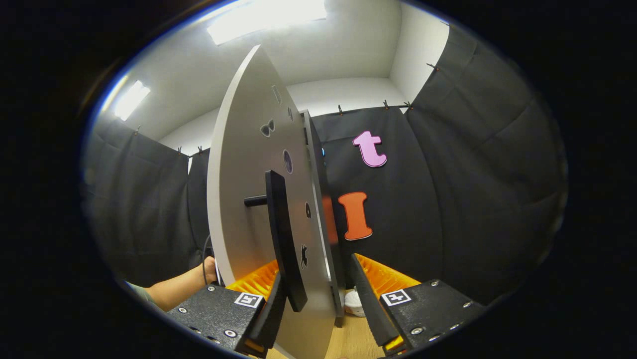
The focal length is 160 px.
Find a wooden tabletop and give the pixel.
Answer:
[353,334]

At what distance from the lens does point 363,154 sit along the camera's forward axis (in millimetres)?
1016

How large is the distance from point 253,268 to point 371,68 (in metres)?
2.638

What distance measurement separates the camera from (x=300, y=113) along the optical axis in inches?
21.31

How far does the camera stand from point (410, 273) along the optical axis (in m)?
0.734

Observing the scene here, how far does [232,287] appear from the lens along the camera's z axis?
6.9 cm

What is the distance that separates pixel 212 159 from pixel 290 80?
7.684ft

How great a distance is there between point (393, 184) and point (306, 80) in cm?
201.6

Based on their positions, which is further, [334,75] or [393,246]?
[334,75]

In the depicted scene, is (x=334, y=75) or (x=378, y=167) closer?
(x=378, y=167)

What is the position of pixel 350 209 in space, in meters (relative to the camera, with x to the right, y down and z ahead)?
(0.187, 0.177, 0.950)

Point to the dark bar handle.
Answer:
(280, 239)

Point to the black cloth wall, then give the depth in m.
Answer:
[448,199], 0.706 m

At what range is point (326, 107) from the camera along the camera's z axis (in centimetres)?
171.3

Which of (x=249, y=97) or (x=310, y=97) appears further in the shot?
(x=310, y=97)

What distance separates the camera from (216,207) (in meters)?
0.093

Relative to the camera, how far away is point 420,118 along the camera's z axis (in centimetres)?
90.6

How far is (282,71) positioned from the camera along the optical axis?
1.562m

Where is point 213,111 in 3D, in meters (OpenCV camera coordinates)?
(-1.617, -1.234, 1.805)

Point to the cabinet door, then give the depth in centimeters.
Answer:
(244, 189), 12.9 centimeters
